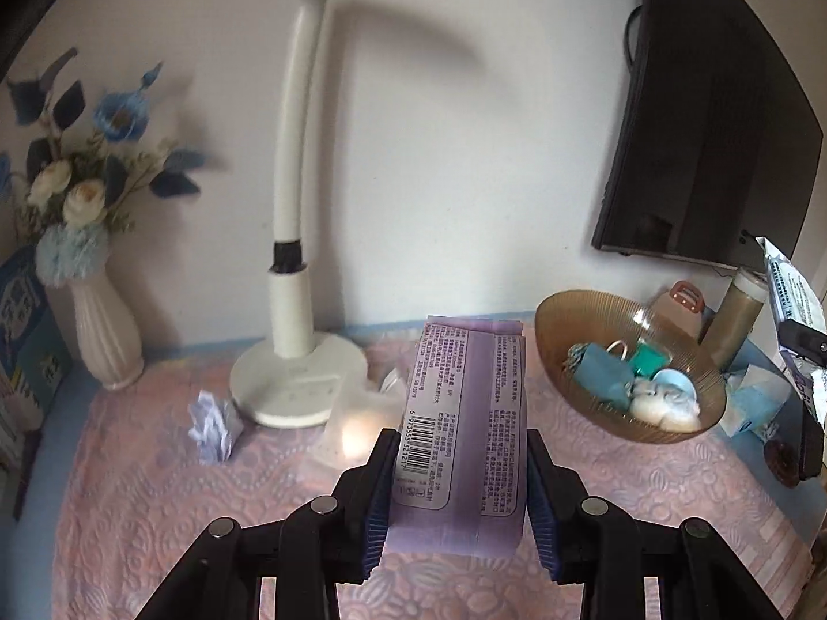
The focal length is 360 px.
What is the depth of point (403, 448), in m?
0.101
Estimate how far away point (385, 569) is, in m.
0.222
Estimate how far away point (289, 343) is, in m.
0.362
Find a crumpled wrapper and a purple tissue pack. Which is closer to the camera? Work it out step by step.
Crumpled wrapper: pixel (212, 427), depth ≈ 24.4 cm
Purple tissue pack: pixel (463, 418), depth ≈ 10.7 cm
Depths: 10.7 < 24.4
Answer: purple tissue pack
